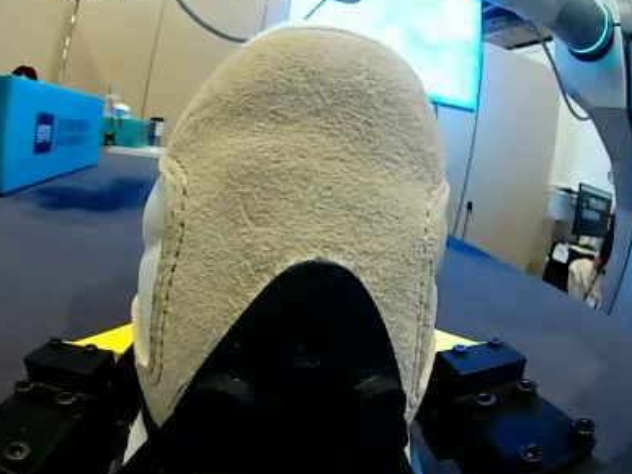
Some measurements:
**depth of the surface at [182, 61]
I need it in cm.**
About 204.3cm from the camera.

**So how far away from us is the surface at [440, 59] in this picture (cm)?**
147.5cm from the camera.

**Estimate the camera's range to the surface at [154, 151]. I need it in cm.**
Estimated at 161.1cm.

